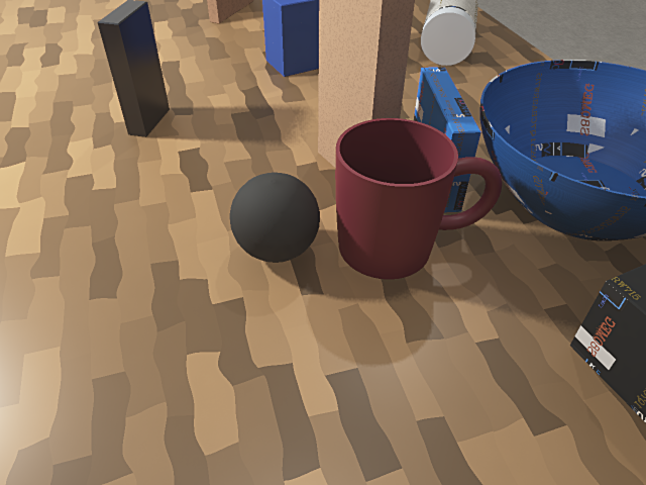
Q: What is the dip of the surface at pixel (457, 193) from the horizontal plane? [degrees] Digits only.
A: 90
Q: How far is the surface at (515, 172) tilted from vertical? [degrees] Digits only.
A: 21
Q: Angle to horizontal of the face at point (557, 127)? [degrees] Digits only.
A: 52
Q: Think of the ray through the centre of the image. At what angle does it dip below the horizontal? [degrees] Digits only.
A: 43
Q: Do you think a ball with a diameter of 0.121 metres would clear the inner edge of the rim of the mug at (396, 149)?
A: no
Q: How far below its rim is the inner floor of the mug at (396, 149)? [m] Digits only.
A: 0.074
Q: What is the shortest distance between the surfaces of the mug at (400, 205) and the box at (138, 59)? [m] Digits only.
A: 0.197
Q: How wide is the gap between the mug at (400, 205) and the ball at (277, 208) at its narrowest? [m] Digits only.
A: 0.010
